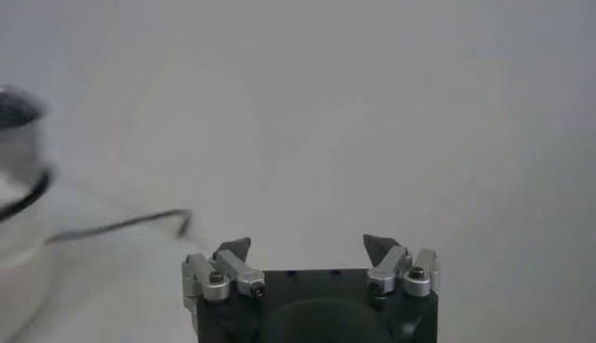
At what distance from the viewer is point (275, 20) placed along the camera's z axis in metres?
0.40

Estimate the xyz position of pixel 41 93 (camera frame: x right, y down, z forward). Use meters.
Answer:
(-0.492, -0.158, 0.578)

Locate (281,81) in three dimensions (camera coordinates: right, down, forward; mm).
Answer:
(-25, -130, 420)

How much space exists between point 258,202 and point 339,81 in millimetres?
214

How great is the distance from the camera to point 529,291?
39.2cm

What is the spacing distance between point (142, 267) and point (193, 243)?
0.09 m

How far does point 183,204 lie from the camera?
518mm

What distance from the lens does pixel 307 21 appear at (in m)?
0.39

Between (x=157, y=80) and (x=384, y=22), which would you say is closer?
(x=384, y=22)

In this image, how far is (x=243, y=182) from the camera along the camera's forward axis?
47.5 centimetres

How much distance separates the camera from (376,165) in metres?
0.41

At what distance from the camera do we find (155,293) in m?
0.42

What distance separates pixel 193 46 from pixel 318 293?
1.385ft

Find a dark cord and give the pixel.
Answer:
(121, 224)

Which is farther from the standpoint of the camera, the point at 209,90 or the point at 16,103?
the point at 209,90

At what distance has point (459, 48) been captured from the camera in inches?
13.60

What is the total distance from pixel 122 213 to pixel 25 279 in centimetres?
19.3
